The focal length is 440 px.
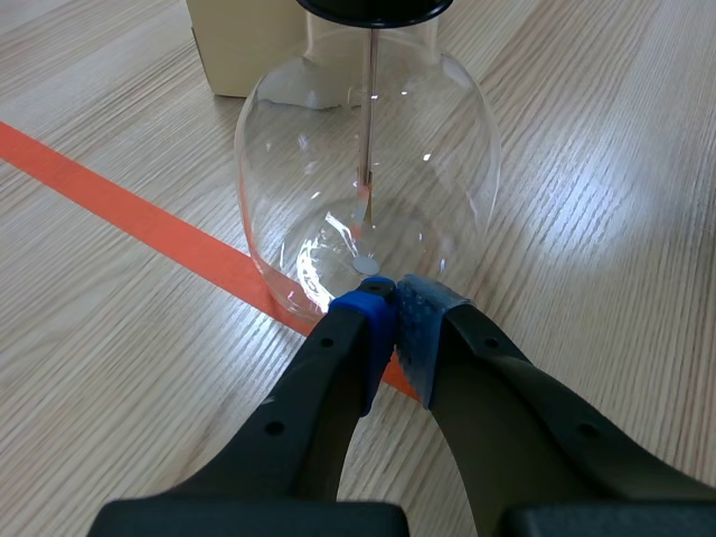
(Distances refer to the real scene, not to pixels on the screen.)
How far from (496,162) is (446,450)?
150 millimetres

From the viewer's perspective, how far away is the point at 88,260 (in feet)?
0.66

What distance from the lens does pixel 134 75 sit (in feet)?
0.91

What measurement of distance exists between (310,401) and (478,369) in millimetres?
34

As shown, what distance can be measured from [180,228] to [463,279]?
13.4 cm

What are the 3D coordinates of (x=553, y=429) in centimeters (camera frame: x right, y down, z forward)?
(2.9, 2.3, 6.5)

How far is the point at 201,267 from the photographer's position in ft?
0.65

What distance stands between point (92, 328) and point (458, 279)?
156 millimetres

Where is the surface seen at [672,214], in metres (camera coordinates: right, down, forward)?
(0.153, -0.031, 0.215)

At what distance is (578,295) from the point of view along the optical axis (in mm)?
190

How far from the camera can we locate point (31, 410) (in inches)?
6.42

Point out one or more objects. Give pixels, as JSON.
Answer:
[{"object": "flask", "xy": [369, 190]}]

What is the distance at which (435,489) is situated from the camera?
148 mm

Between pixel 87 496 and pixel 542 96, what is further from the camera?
pixel 542 96

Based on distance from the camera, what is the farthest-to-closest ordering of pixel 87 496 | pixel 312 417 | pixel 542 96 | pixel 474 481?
pixel 542 96 > pixel 87 496 > pixel 474 481 > pixel 312 417

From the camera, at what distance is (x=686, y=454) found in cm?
15.4

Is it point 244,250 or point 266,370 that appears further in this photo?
point 244,250

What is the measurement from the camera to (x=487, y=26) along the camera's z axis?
0.31 meters
